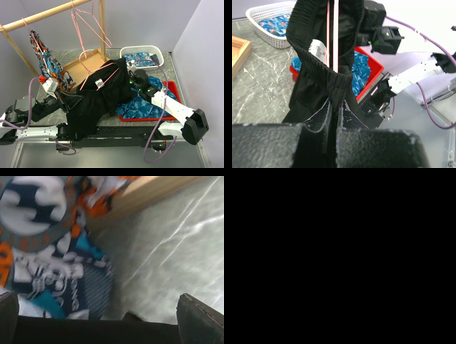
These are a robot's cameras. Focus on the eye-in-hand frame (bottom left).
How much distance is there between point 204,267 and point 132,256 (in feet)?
0.473

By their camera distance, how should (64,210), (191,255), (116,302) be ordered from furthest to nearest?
(116,302) > (64,210) > (191,255)

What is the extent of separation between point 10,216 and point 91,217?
0.180 m

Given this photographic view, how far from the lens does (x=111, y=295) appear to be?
0.519 meters

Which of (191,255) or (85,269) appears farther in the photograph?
(85,269)

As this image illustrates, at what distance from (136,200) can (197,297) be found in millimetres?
191

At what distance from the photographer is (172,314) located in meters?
0.411

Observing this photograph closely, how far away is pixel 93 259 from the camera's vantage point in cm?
52.4

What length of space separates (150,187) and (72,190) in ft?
0.388

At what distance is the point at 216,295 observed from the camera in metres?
0.366

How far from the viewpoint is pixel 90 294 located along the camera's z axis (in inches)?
18.10

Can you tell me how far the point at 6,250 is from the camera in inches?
15.15

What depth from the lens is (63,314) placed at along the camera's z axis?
43.1 cm

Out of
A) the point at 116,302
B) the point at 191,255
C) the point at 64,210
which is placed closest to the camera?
the point at 191,255

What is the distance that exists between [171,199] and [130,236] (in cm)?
9.9

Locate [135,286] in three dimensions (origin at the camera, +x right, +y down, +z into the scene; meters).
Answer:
(0.038, 0.043, 0.479)

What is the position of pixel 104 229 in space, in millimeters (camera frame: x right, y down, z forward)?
(-16, -61, 578)

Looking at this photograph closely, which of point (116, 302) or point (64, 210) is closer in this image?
point (64, 210)

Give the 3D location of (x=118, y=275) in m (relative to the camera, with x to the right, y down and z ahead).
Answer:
(0.012, 0.027, 0.517)

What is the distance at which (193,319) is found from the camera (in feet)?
0.395

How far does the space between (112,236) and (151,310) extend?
0.178 meters

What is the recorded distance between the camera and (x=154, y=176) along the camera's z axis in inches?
16.69
